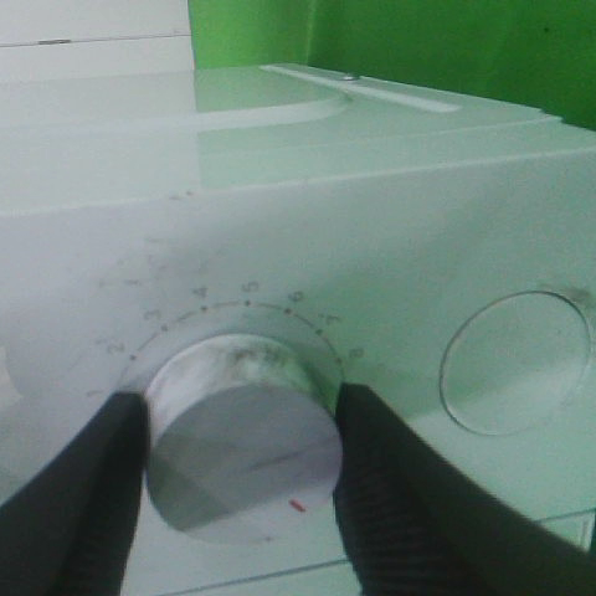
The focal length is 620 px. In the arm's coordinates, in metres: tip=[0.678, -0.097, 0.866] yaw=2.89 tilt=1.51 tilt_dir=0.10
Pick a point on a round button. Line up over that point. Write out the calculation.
Round button: at (514, 360)
Where the gripper would land: (229, 436)
Gap right in the picture ~ -0.014 m, after correcting for the viewing angle (in raw pixels, the point is right of the landing spot)
Gap up in the picture ~ 0.002 m
Picture right, in the arm's axes = (cos(yaw), sin(yaw)) = (cos(2.89), sin(2.89)) = (-0.969, 0.249)
Picture up, in the arm's axes = (-sin(yaw), cos(yaw)) = (-0.249, -0.969)
Move = gap right * picture right + gap up * picture up = -0.014 * (-0.969, 0.249) + 0.002 * (-0.249, -0.969) = (0.013, -0.005) m
Goal = tip + move = (0.678, -0.097) + (0.013, -0.005) = (0.691, -0.102) m
Length of the move = sqrt(0.013**2 + (-0.005)**2) = 0.014 m
Already lined up (within 0.02 m)? 0.014 < 0.02, so yes
